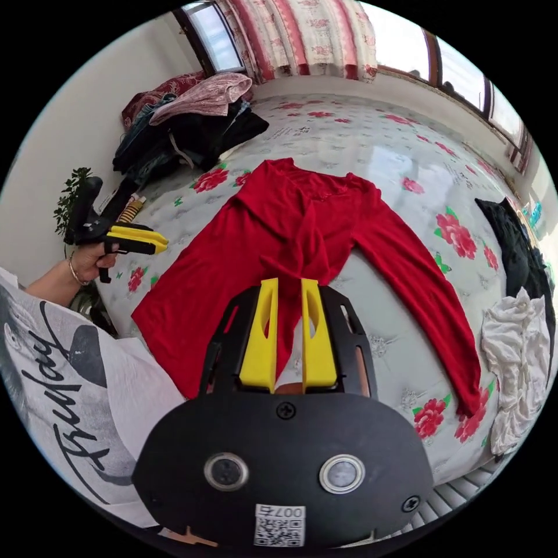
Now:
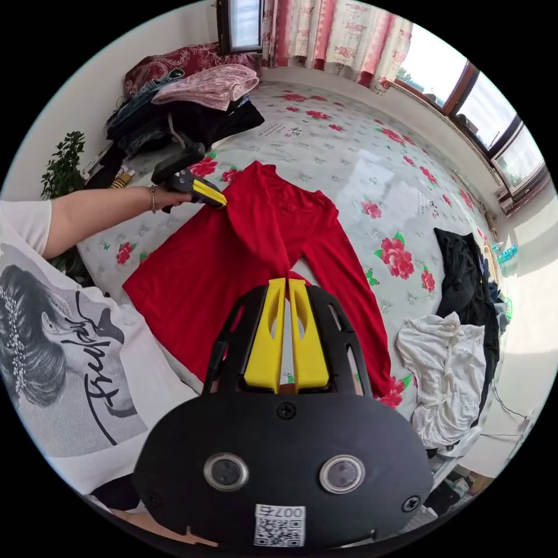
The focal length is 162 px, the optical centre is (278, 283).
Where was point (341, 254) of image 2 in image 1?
[400, 239]
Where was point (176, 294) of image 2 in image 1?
[190, 320]
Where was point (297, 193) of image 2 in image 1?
[326, 180]
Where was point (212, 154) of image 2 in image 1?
[222, 165]
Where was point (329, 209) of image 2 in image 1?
[369, 189]
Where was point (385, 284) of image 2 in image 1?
[456, 269]
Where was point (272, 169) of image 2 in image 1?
[289, 162]
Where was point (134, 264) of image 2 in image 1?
[145, 289]
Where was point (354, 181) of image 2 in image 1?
[382, 161]
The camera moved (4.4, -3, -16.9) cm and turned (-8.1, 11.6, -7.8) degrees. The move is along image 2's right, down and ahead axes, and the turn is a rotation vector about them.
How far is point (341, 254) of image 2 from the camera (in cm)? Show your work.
Same point in image 1: (400, 239)
Lens distortion: too large to triangulate
Depth by eye: about 59.3 cm
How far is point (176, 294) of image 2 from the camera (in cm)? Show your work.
Same point in image 1: (190, 320)
Lens distortion: too large to triangulate
Depth by eye: about 52.3 cm
